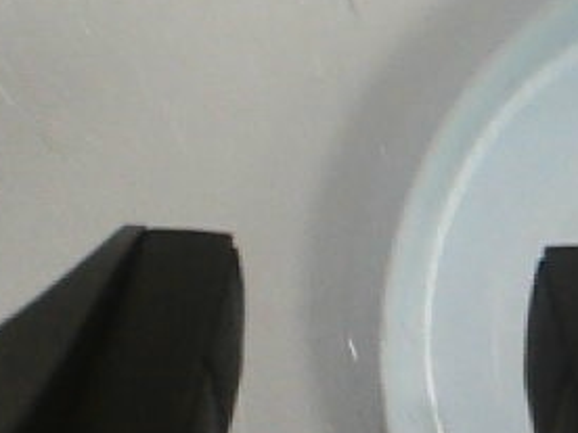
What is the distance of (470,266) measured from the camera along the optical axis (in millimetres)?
252

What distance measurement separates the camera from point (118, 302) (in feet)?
0.34

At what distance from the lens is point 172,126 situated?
24.4 centimetres

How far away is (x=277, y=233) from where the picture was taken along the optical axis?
249 mm

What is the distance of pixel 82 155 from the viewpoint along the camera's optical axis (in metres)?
0.24

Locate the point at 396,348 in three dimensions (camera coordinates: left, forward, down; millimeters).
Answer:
(-26, 252, 31)

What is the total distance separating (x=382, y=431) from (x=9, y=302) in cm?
9.2

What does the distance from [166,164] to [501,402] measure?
0.10 meters

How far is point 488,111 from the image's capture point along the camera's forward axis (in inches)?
9.70

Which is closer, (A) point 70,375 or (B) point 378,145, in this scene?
(A) point 70,375

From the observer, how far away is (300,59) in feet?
0.80

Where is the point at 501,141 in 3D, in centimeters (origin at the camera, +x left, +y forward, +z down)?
(-5.2, 24.8, -1.8)

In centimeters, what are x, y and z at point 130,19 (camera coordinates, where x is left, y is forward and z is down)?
(3.7, 23.9, -4.5)

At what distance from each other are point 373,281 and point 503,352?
0.04 m

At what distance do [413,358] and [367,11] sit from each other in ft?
0.28

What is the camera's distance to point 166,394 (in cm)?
9.2

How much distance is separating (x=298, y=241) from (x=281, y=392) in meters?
0.04

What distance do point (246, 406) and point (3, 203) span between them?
0.239 feet

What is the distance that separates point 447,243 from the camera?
0.821 ft

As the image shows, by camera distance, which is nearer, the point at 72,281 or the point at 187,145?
the point at 72,281

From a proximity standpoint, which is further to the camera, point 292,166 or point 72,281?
point 292,166
